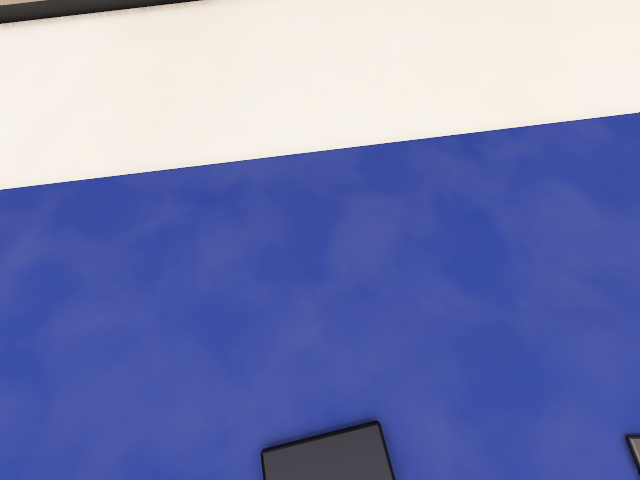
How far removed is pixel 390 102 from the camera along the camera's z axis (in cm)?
25.7

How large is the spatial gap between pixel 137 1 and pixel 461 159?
0.350 meters

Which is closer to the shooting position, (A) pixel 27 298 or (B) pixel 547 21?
(A) pixel 27 298

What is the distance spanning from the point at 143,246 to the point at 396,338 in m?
0.154

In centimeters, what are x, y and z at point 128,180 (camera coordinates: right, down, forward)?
(-12.8, -4.0, 22.3)

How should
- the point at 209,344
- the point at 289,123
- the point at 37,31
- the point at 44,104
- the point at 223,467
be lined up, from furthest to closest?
the point at 37,31, the point at 44,104, the point at 289,123, the point at 209,344, the point at 223,467

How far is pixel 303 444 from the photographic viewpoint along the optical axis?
144mm

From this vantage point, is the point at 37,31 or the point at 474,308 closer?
the point at 474,308

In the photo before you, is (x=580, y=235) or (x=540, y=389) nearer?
(x=540, y=389)

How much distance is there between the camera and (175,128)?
0.255 metres

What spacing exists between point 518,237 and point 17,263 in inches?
11.54

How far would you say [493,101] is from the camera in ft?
0.827

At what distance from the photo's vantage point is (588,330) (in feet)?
0.540

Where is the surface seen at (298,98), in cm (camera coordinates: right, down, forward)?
(-1.7, -11.2, 26.4)

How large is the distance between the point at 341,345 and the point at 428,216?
92 millimetres

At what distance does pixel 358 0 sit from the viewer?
1.067 feet

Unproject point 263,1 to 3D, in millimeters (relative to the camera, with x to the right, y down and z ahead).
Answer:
(-56, -238, 333)

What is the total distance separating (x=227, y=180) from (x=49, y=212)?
115 millimetres

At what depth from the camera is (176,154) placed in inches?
9.57

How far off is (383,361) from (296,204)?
0.340 ft

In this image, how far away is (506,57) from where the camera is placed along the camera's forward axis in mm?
275

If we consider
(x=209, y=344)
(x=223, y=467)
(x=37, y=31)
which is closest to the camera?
(x=223, y=467)

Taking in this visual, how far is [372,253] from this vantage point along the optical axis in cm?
19.0
